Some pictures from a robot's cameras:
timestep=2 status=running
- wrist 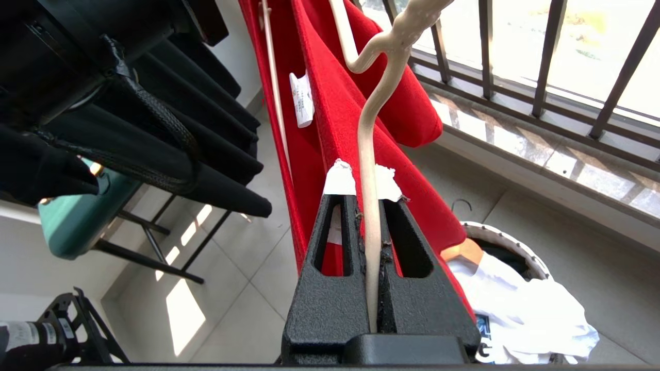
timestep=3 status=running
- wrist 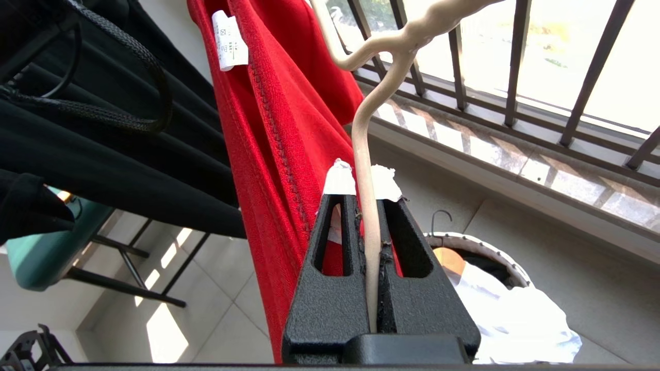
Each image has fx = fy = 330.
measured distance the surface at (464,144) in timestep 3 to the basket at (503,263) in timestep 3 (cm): 36
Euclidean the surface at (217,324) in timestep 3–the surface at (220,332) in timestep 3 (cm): 4
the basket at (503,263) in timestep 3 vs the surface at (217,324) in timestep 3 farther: surface at (217,324) in timestep 3
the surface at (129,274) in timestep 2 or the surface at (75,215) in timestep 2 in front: surface at (75,215) in timestep 2
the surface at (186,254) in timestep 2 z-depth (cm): 168
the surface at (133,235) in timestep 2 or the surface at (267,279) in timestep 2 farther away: surface at (133,235) in timestep 2
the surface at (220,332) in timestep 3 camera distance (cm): 137
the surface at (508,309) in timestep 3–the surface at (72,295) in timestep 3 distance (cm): 194
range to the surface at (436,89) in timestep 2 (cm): 105
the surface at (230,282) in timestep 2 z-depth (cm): 149
